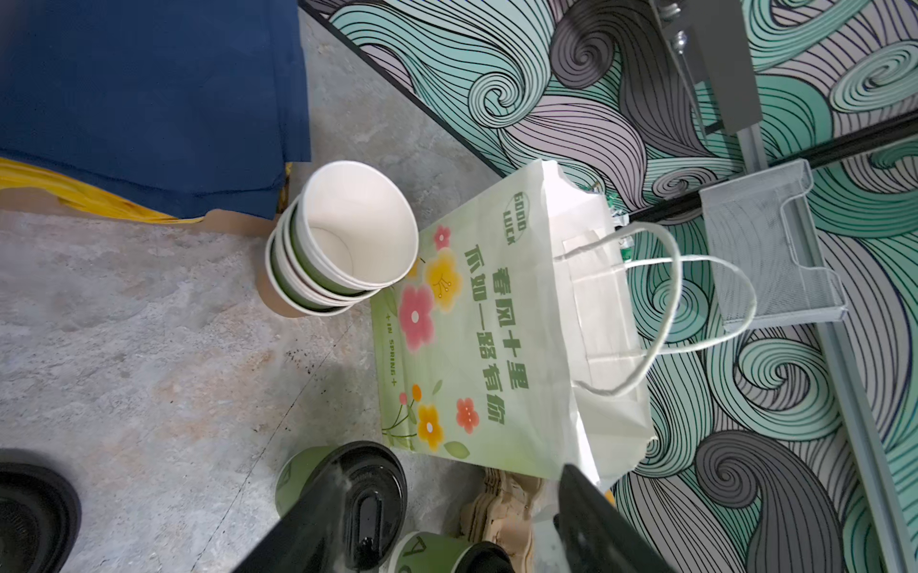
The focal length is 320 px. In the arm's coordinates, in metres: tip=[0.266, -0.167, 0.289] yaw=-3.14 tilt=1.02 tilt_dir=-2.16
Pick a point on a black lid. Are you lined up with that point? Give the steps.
Black lid: pixel (368, 464)
Going straight down, the gripper lands at: (236, 435)
Error right in the image ≈ 0.067 m
Error up in the image ≈ -0.018 m
Image right, in the arm's axes = (cos(yaw), sin(yaw)) = (cos(-3.14), sin(-3.14)) = (-1.000, -0.002)
Image up, in the arm's axes = (-sin(yaw), cos(yaw)) = (0.002, -1.000)
Move = error right × image right + error up × image up = 0.067 × (-1.000, -0.002) + (-0.018) × (0.002, -1.000) = (-0.067, 0.018) m
Goal = tip + move = (0.266, -0.167) + (-0.067, 0.018) = (0.199, -0.149) m
Length of the move = √((-0.067)² + 0.018²) = 0.069 m
Lined up (within 0.02 m)? 0.069 ≥ 0.02, so no
